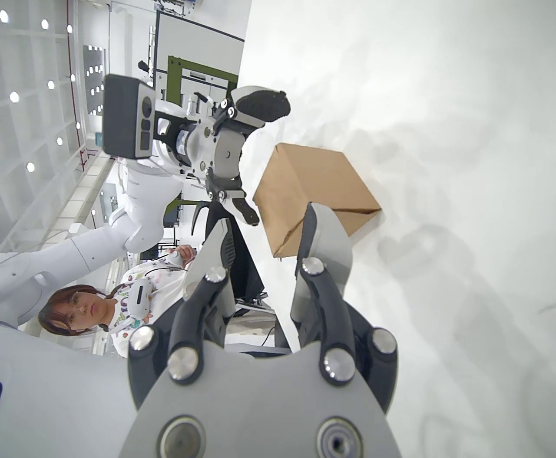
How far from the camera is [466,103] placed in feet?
0.41

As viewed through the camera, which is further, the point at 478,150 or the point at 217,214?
the point at 217,214

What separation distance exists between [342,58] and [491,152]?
0.18 metres

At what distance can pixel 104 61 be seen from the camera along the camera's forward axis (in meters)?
4.71

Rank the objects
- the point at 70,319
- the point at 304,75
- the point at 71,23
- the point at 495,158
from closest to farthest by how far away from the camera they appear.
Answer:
the point at 495,158 < the point at 304,75 < the point at 70,319 < the point at 71,23

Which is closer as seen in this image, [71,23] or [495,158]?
[495,158]

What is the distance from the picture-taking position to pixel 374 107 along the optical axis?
19.1 cm

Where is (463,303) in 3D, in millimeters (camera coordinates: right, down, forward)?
(130, 60, 131)

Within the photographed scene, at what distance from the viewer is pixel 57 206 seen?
4626 millimetres

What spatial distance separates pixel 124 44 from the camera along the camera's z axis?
4528 millimetres

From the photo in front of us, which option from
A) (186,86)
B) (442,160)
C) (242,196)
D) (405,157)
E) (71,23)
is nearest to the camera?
(442,160)

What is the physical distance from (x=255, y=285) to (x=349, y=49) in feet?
2.38

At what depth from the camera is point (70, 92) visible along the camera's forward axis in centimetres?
474.0

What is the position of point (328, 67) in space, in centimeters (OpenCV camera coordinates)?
(6.6, -18.0, 24.2)

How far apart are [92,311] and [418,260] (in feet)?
3.33

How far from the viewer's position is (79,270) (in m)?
0.42

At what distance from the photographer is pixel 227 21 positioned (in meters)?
2.36

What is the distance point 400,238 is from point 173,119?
0.28 metres

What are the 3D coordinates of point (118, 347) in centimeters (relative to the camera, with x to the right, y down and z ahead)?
(-58.4, 49.6, 73.1)

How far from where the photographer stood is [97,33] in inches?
172.06

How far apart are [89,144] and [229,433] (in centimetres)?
764.2

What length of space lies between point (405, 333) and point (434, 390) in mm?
45

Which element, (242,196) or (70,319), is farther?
(70,319)
